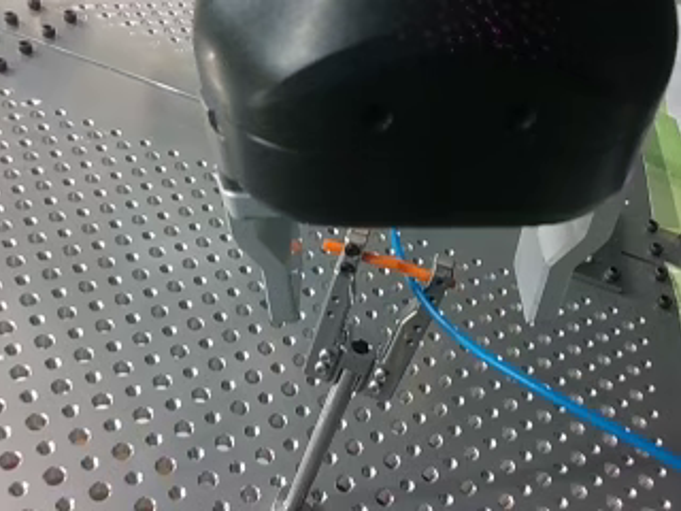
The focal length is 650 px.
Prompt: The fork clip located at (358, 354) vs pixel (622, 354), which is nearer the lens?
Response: That's the fork clip located at (358, 354).

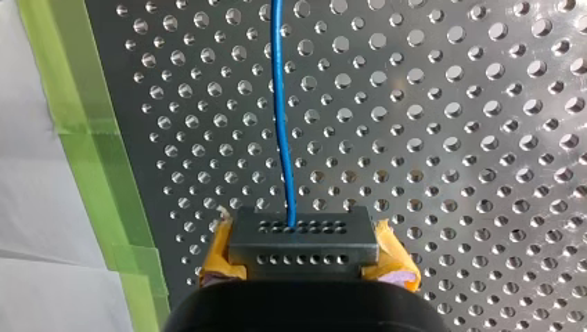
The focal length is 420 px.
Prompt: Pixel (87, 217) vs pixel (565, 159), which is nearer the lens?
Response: That's pixel (565, 159).

